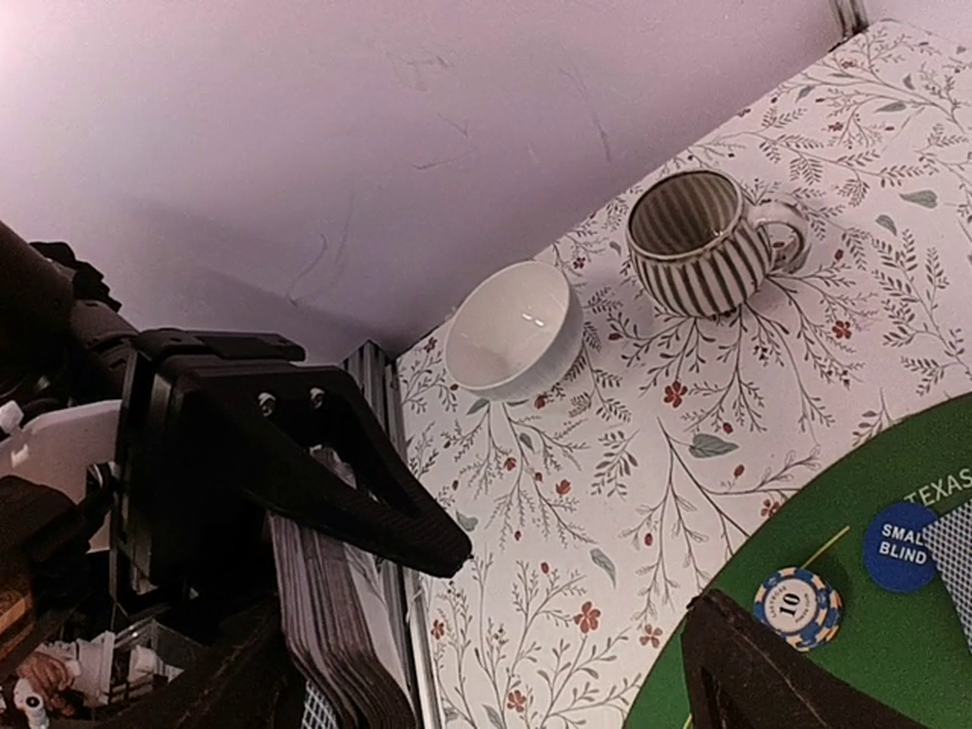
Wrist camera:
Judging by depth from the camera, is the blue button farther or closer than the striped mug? Closer.
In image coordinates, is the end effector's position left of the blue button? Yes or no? Yes.
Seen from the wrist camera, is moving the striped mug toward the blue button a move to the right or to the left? Right.
